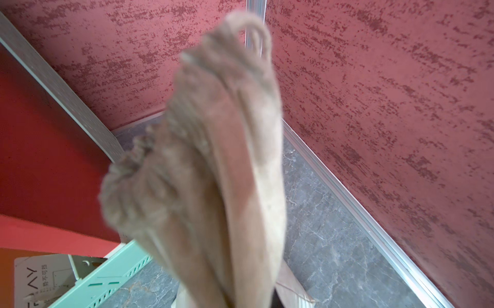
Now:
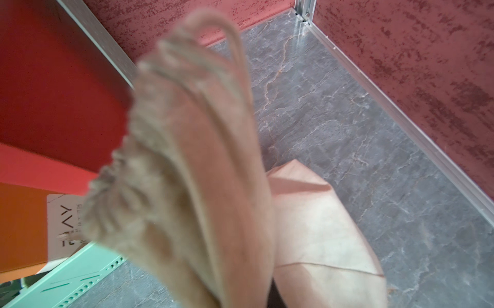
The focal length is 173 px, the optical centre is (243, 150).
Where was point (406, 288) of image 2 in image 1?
[324, 299]
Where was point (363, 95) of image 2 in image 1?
[292, 151]
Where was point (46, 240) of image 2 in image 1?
[12, 304]
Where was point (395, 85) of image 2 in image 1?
[314, 142]
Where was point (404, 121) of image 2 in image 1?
[322, 168]
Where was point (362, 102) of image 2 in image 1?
[291, 157]
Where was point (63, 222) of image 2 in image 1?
[29, 284]
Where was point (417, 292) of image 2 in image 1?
[331, 301]
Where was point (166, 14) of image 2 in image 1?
[137, 86]
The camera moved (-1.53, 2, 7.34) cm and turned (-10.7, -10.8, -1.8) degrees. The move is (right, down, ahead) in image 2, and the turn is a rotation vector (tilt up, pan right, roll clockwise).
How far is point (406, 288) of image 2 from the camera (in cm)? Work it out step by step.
Same point in image 1: (324, 299)
Lens distortion: small, but non-square pixels can throw off triangulation
Depth by eye ≈ 18.6 cm
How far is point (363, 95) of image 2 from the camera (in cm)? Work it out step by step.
Same point in image 1: (292, 151)
Lens distortion: small
Without the rotation = (292, 151) rotated by (10.7, 10.8, 1.8) degrees = (331, 119)
Disparity in x = 331 - 363 = -32 px
Pixels from centre = 331 - 243 = 88 px
Depth = (focal length * move right - pixels from centre * move ahead) / disparity = (173 * (-1.53) - 88 * 7.34) / (-32) = (-264.69 - 645.92) / (-32) = -910.61 / (-32) = 28.5 cm
